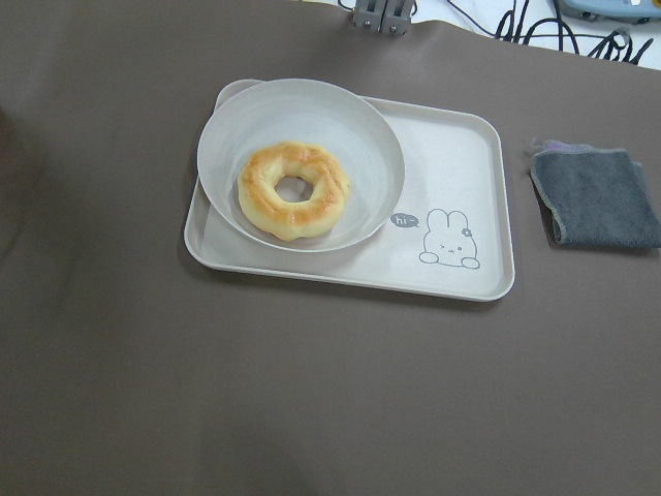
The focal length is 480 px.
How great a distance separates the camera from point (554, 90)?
0.593 metres

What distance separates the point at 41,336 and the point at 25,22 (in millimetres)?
368

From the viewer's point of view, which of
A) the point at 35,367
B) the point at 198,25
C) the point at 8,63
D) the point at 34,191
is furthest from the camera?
the point at 198,25

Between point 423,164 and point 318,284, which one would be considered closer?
point 318,284

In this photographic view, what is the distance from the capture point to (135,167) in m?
0.462

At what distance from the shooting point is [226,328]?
1.328 feet

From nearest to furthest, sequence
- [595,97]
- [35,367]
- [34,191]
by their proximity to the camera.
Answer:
1. [35,367]
2. [34,191]
3. [595,97]

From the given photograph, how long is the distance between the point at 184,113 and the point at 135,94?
5.5cm

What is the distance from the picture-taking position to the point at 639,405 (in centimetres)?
42.4

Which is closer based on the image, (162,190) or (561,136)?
(162,190)

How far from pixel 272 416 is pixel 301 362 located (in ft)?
0.161

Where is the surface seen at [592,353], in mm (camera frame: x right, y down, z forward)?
(240, 95, 440)

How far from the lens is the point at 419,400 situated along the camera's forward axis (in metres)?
0.400

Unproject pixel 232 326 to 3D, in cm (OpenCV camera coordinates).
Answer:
(-8.3, 6.4, 40.6)

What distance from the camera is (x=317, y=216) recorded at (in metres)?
0.428

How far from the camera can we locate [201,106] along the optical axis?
0.507 metres

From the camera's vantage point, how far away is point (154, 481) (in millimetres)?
347

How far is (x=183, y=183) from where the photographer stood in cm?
46.2

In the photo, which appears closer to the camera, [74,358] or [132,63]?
[74,358]

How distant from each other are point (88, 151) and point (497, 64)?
48.2 centimetres

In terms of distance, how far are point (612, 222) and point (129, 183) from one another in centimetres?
48.8

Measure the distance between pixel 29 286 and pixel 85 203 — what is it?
0.289 ft

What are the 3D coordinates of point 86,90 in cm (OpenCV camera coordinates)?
(-25.3, -16.6, 49.6)
